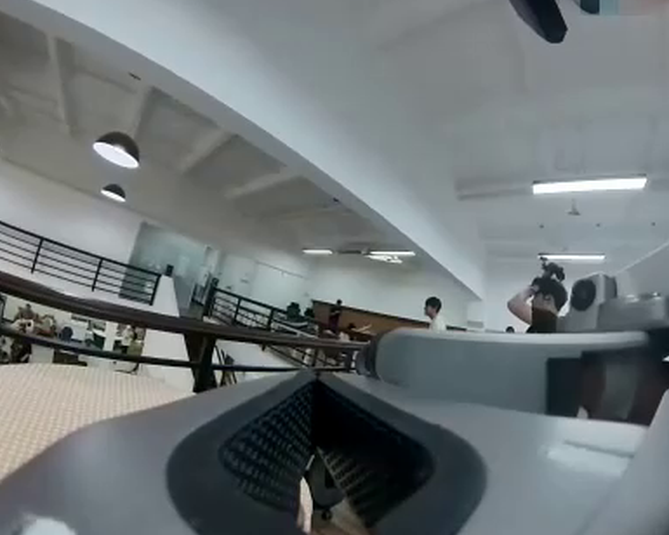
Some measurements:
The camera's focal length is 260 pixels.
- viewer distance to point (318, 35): 186 cm.
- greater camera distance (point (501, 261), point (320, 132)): Point (501, 261).
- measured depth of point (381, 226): 282 cm.
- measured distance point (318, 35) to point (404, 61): 108 cm.
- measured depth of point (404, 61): 239 cm.
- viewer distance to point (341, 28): 206 cm.
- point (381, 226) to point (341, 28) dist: 216 cm.
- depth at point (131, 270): 604 cm.
